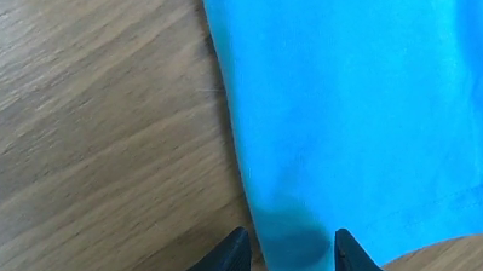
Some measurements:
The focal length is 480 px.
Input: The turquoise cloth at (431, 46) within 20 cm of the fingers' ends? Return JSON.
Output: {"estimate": true}
